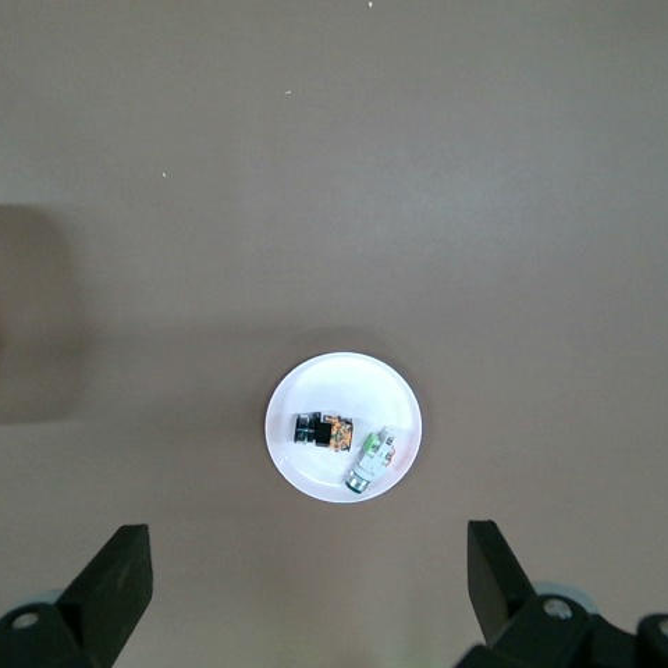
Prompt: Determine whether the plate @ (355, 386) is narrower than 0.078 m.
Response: Nope

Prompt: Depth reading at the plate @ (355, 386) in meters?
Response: 0.639

